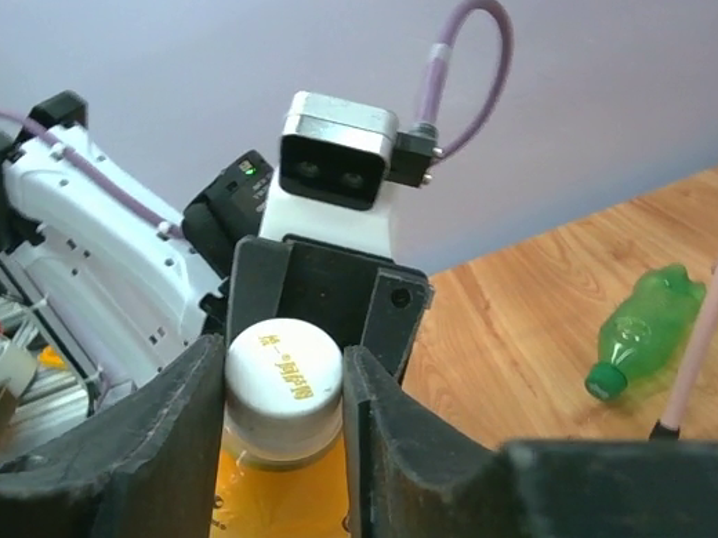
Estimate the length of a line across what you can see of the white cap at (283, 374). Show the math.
Actual span ≈ 3.5 cm
Edge pixels: (283, 319), (283, 461)
Apparent span = 461 − 319 = 142 px
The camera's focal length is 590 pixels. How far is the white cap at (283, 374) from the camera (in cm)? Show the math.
Depth = focal length × actual span / apparent span = 590 × 3.5 / 142 = 14.5 cm
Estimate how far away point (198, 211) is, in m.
0.319
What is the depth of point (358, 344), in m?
0.242
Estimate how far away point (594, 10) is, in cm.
71.0
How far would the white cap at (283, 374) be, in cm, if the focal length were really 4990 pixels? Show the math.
Depth = focal length × actual span / apparent span = 4990 × 3.5 / 142 = 123.0 cm
